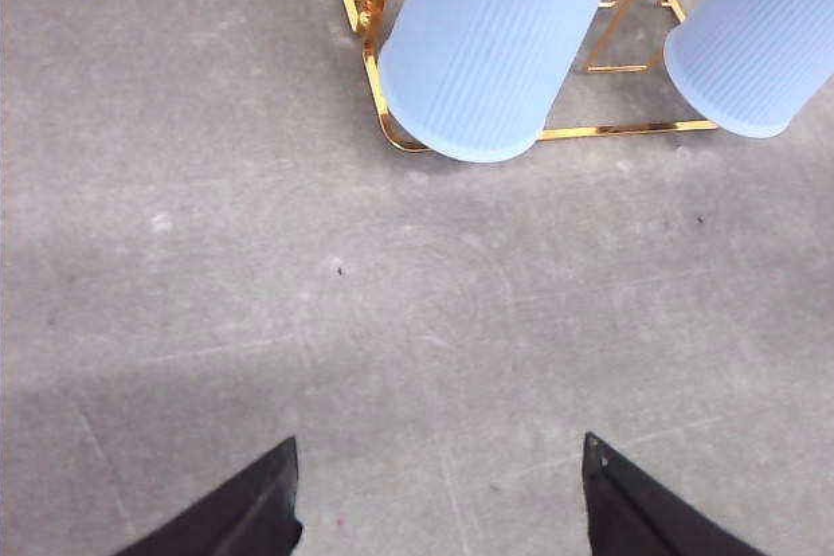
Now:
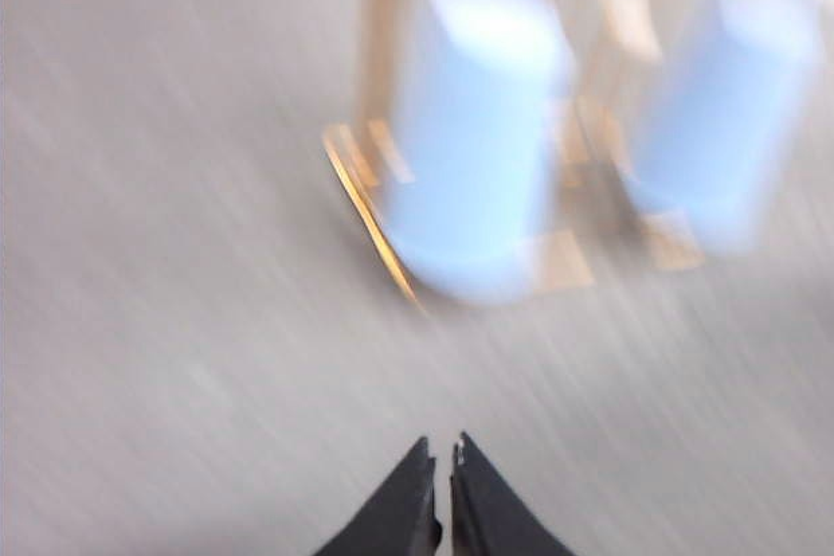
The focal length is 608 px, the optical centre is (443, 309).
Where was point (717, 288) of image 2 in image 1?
[723, 170]
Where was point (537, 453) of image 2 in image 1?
[489, 331]
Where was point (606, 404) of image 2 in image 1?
[571, 289]
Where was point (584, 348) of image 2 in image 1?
[563, 223]
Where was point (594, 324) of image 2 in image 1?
[580, 196]
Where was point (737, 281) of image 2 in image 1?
[747, 165]
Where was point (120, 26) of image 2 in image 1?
out of view
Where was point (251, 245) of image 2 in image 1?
[206, 38]
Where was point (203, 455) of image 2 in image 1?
[138, 292]
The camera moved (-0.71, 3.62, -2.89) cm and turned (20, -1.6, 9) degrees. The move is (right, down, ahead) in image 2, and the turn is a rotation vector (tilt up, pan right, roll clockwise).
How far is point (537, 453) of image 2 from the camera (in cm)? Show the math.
Same point in image 1: (489, 331)
Lens distortion: small
Corrected for the turn = (489, 331) rotated by (-20, 1.6, -9) degrees = (531, 545)
Shift in y = 545 − 453 = 92 px
Pixels from centre = 545 − 309 = 236 px
Depth = (focal length × move down − pixels from centre × move ahead) ÷ shift = (608 × 3.62 − 236 × (-2.89)) ÷ 92 = (2200.96 − (-682.04)) ÷ 92 = 2883 ÷ 92 = 31.3 cm
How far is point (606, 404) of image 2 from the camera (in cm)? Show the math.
Same point in image 1: (571, 289)
Lens distortion: small
Corrected for the turn = (571, 289) rotated by (-20, 1.6, -9) degrees = (608, 485)
Shift in y = 485 − 404 = 81 px
Pixels from centre = 485 − 309 = 176 px
Depth = (focal length × move down − pixels from centre × move ahead) ÷ shift = (608 × 3.62 − 176 × (-2.89)) ÷ 81 = (2200.96 − (-508.64)) ÷ 81 = 2709.6 ÷ 81 = 33.5 cm
